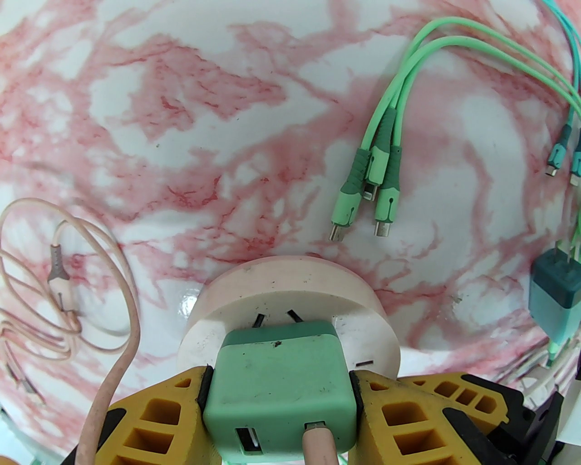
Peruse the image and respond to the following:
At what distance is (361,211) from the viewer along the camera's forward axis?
0.127 metres

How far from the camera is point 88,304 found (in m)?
0.146

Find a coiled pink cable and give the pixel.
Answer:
(131, 315)

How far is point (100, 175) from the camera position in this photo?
4.81 inches

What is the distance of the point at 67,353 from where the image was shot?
16.2 cm

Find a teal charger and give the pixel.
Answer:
(554, 290)

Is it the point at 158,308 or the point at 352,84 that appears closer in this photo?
the point at 352,84

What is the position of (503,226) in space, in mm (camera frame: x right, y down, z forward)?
(115, -4, 128)

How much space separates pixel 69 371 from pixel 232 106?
218 mm

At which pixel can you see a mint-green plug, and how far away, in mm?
[277,377], 77 mm

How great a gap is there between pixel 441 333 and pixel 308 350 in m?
0.105

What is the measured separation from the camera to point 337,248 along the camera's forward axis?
5.22 inches

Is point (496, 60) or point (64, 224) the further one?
point (64, 224)

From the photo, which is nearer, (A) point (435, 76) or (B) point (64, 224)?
(A) point (435, 76)

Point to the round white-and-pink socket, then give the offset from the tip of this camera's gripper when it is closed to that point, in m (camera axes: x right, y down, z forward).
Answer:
(290, 283), offset (0.008, -0.028, 0.017)

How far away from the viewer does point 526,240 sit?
0.130m

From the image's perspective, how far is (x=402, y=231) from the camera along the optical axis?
0.130 m

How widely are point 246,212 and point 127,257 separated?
0.212ft

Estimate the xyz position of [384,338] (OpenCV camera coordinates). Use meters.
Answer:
(0.042, 0.042, 0.115)

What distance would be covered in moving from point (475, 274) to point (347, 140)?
99 millimetres

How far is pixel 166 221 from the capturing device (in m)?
0.129
